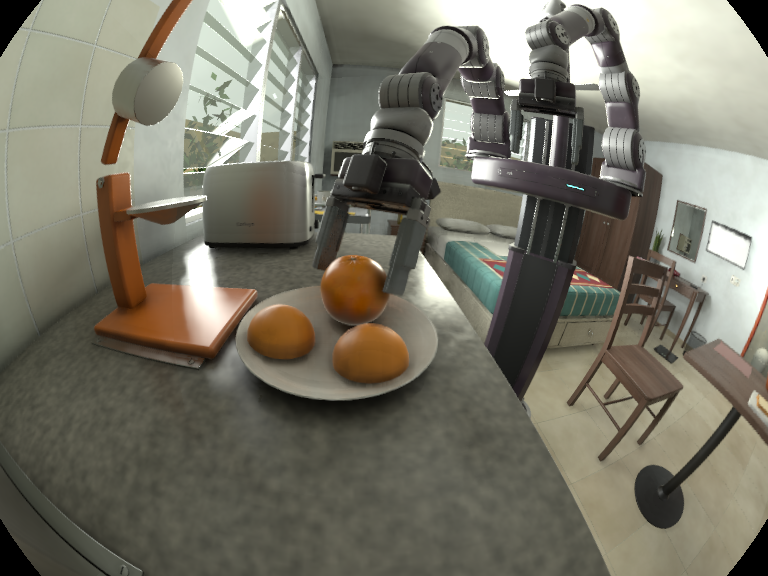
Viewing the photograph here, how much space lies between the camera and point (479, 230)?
2.828 m

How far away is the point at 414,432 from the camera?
173mm

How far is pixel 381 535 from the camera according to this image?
101mm

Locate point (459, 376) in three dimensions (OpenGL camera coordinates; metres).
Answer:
(0.070, -0.082, -0.234)

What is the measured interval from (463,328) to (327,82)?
3142 millimetres

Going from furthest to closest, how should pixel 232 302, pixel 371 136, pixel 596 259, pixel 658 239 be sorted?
1. pixel 596 259
2. pixel 658 239
3. pixel 232 302
4. pixel 371 136

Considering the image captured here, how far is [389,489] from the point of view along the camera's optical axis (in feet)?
0.427

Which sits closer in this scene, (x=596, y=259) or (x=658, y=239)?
(x=658, y=239)

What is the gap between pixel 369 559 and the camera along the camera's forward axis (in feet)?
0.286

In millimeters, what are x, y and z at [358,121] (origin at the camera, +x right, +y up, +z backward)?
(-297, 1942, -2729)

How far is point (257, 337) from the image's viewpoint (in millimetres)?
214

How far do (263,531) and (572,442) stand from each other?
5.163 feet

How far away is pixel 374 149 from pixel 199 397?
0.918 ft

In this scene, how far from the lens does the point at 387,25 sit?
1.508 meters

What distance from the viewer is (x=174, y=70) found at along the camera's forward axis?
15.7 centimetres

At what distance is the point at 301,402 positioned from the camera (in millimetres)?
189

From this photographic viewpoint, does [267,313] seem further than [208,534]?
Yes

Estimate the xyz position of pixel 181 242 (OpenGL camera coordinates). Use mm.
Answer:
(-532, 120, -564)

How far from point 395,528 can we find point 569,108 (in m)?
0.519

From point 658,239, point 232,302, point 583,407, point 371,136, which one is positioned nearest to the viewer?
point 371,136

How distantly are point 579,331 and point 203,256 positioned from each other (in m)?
2.322

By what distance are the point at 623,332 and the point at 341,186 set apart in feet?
10.915

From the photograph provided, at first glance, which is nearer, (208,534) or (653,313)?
(208,534)
